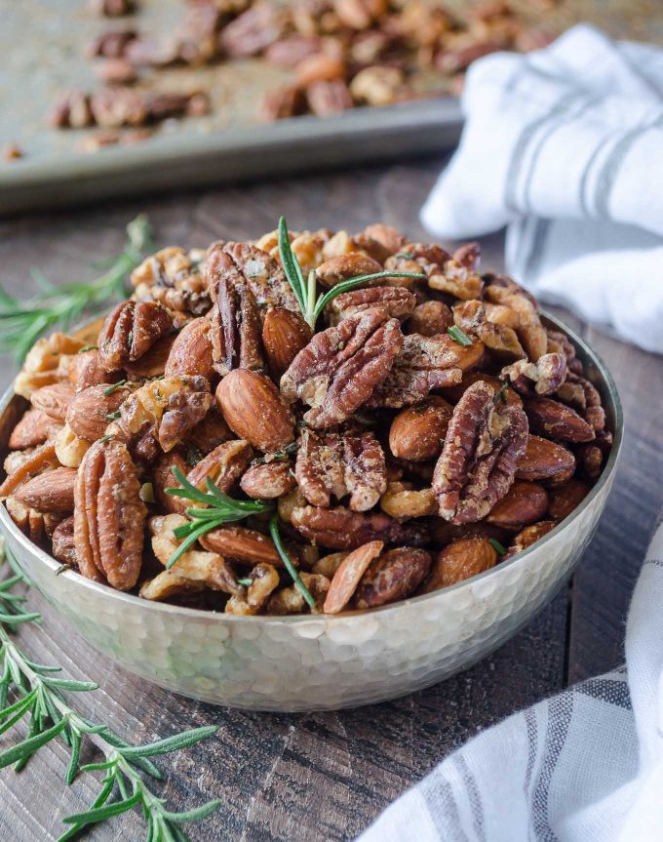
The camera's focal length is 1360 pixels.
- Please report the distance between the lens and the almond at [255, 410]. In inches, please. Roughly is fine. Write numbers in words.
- Twelve inches.
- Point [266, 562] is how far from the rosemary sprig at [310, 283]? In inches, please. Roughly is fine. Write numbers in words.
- Three inches.
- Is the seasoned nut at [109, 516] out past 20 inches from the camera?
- No.
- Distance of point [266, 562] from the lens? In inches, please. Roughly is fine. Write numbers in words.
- Twelve inches.
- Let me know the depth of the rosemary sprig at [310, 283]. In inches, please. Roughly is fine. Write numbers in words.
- Thirteen inches.
